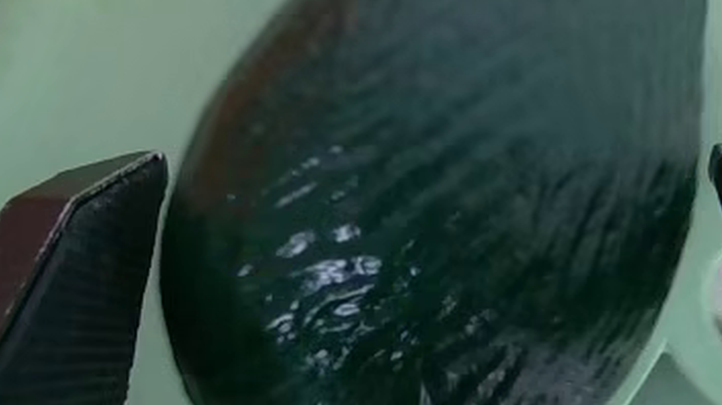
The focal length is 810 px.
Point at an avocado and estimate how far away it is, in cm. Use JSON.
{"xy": [432, 199], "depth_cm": 8.0}
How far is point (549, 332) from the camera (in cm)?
8.3
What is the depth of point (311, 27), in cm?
8.6
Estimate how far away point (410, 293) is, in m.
0.078
